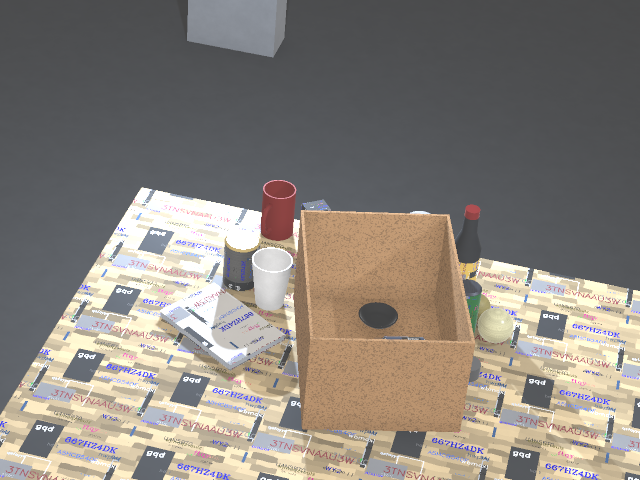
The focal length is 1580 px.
(1) In this image, is the ball at (495,325) over 4 m away from the camera?
(A) Yes
(B) No
Solution: B
(2) What's the depth of the surface at (245,197) in this frame?
(A) 4.8 m
(B) 2.3 m
(C) 10.1 m
Solution: A
(3) What distance is the book at (222,326) from the camera at?
(A) 6.8 m
(B) 3.2 m
(C) 1.5 m
Solution: B
(4) Calculate the distance from the ball at (495,325) to the cup at (271,277).
(A) 0.5 m
(B) 0.9 m
(C) 0.2 m
Solution: A
(5) Does the surface at (392,302) fall at a range of less than 7.6 m from the camera?
(A) No
(B) Yes
Solution: B
(6) Would you say the cup at (271,277) lies more than 2 m from where the camera is?
(A) Yes
(B) No
Solution: A
